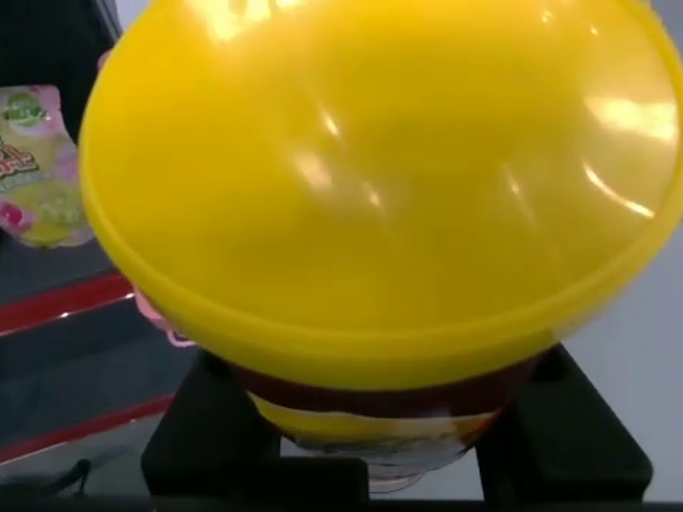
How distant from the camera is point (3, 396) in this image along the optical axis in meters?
0.882

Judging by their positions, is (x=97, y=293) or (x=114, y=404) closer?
(x=97, y=293)

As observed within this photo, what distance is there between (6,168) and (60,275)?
0.144 m

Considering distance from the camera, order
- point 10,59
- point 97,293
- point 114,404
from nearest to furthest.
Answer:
point 10,59
point 97,293
point 114,404

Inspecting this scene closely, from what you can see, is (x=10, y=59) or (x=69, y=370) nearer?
(x=10, y=59)

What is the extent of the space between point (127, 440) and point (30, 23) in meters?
0.816

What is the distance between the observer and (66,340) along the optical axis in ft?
3.038

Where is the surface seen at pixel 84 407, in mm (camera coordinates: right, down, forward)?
(-495, 292, 886)

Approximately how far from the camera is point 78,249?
23.21 inches

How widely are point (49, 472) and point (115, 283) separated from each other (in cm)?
59.8

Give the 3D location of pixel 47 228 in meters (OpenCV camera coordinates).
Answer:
(-0.358, -0.034, 0.557)

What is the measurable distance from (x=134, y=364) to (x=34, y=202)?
482mm

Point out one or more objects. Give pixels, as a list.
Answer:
- yellow lid (389,185)

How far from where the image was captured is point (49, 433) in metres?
0.870

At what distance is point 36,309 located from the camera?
0.573 m

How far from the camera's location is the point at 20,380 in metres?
0.893

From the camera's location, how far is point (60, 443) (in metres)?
0.931

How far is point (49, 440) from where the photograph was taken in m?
0.887
